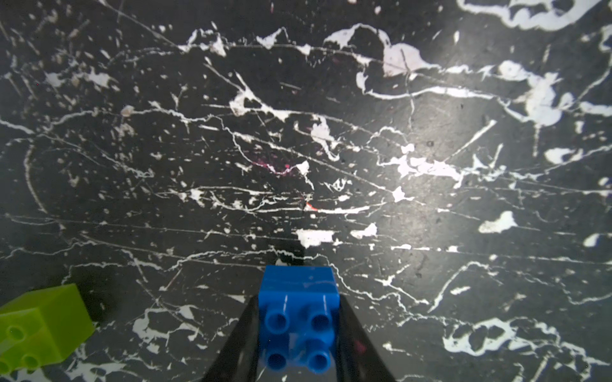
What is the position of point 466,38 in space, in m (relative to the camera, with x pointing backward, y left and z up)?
(-0.097, -0.076, 0.064)

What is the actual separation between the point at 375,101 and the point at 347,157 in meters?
0.028

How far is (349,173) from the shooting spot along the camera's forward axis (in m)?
0.110

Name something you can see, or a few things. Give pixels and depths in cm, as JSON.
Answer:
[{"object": "blue brick", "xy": [297, 287], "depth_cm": 8.7}]

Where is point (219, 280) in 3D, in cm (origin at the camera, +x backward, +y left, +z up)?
(-12.3, 4.6, -5.0)

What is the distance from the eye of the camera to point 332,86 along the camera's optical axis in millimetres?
102

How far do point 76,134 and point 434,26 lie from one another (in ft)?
0.583

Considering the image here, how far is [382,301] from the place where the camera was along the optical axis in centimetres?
12.6

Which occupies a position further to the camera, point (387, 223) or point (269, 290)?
point (387, 223)

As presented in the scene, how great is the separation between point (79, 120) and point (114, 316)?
0.107 meters

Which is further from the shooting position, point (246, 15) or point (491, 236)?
point (491, 236)

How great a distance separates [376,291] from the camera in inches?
4.90

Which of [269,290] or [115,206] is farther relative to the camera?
[115,206]

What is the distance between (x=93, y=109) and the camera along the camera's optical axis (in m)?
0.104

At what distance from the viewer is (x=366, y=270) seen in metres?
0.122

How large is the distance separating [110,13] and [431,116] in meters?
0.155

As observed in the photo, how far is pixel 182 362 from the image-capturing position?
0.443 feet

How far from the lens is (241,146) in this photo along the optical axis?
10.7 cm
